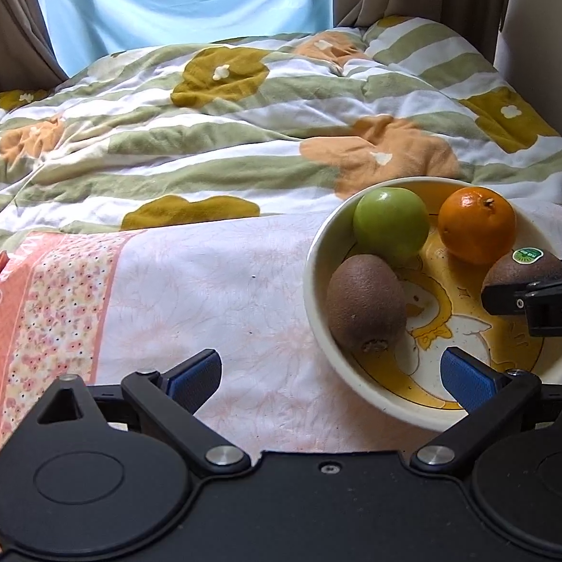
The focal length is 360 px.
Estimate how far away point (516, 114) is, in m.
0.678
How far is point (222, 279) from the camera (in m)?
0.266
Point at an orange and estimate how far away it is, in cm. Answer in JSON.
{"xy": [475, 221], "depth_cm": 23.4}
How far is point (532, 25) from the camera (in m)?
0.817
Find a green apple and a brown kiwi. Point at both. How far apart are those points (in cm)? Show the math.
Green apple: at (390, 222), depth ≈ 23.6 cm
Brown kiwi: at (364, 296), depth ≈ 21.0 cm
Difference across the image ≈ 5.1 cm
Depth difference = 23.6 − 21.0 = 2.6 cm
Distance = √(difference across the image² + depth difference²) = √(5.1² + 2.6²) = 5.7 cm
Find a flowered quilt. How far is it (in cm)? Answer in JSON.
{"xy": [246, 127], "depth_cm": 66.2}
